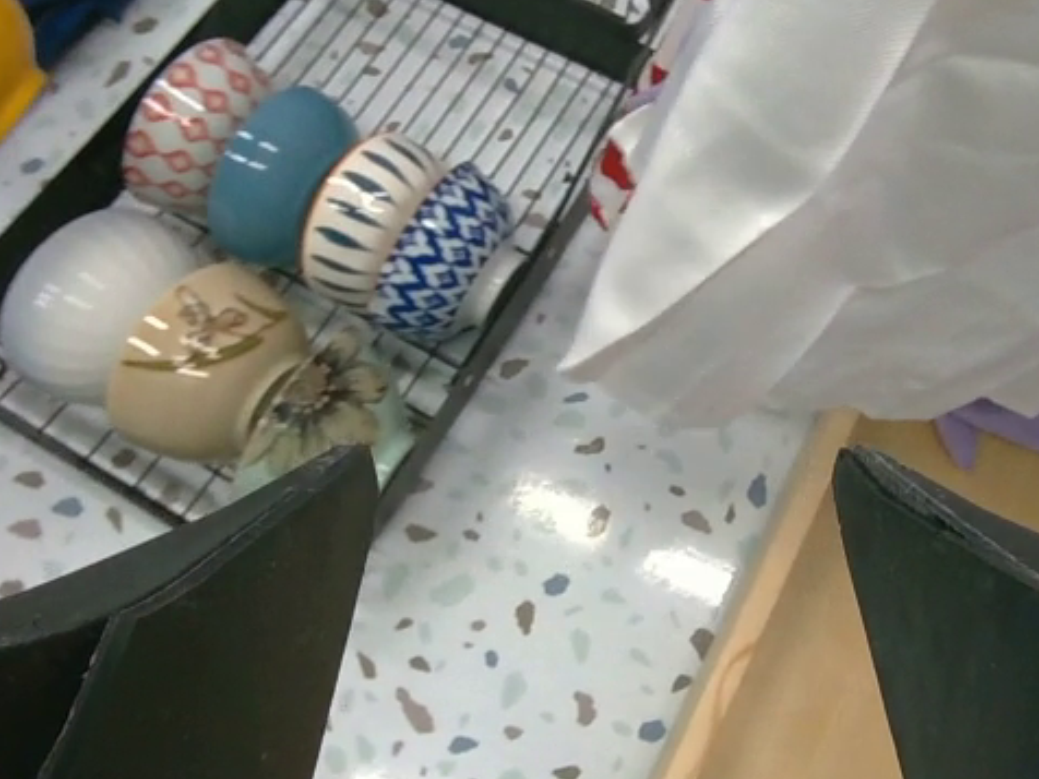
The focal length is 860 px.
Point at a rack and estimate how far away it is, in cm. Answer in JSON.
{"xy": [385, 1], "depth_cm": 65.5}
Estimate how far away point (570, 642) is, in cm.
51.0
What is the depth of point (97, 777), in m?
0.072
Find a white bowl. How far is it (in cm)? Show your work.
Position in the image: (94, 278)
Edges: (29, 381), (147, 214)
Apparent size = √((147 − 29)² + (381 − 214)²) = 204 px
True size ≈ 10.9 cm
Distance = focal length × true size / apparent size = 860 × 10.9 / 204 = 46.0 cm
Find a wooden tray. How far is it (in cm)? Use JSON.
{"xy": [778, 775], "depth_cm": 48.5}
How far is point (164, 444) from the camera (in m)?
0.449
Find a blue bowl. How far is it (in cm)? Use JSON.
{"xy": [278, 158], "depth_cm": 48.1}
